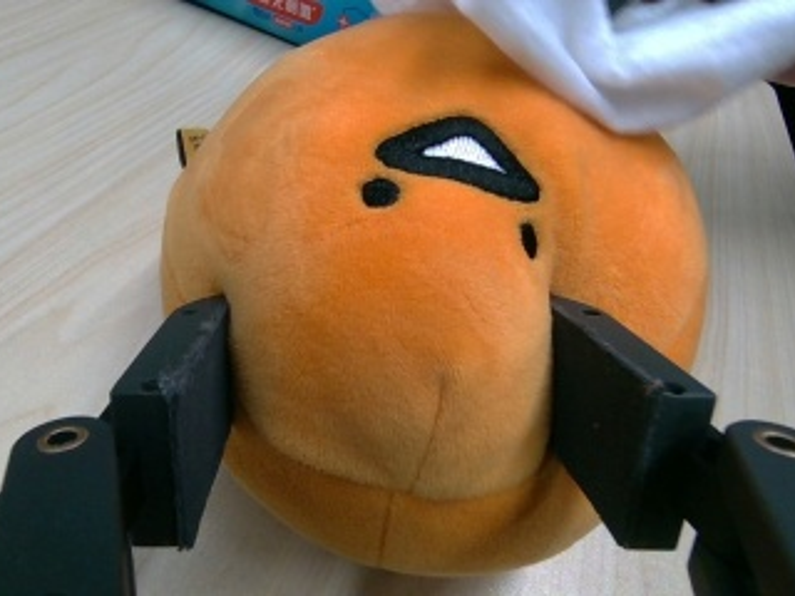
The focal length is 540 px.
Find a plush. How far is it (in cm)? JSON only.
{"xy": [406, 197], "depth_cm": 7.9}
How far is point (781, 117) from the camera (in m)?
0.353
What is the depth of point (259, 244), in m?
0.082
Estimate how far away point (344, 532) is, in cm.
8.4
